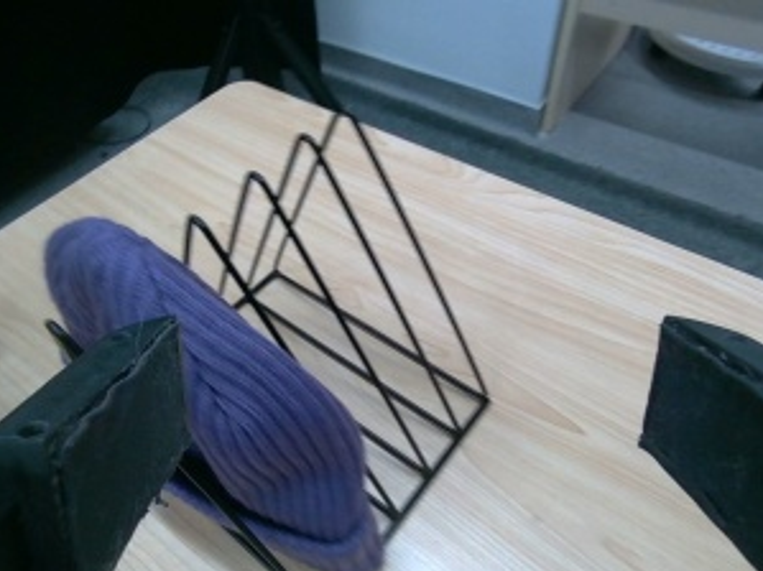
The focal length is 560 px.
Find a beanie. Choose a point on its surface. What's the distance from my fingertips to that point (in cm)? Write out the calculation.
Where the fingertips would meet: pixel (412, 338), depth ≈ 11.2 cm
Beanie: pixel (274, 429), depth ≈ 20.3 cm
Forward = object depth - fingertip depth = 20.3 - 11.2 = 9.1 cm
Right of the fingertips ≈ -4.3 cm
Down from the fingertips ≈ 3.9 cm
Straight-line distance = sqrt(forward^2 + right^2 + down^2) = sqrt(9.1^2 + (-4.3)^2 + 3.9^2) = 10.8 cm
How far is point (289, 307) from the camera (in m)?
0.409
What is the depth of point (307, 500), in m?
0.233
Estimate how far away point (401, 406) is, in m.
0.352
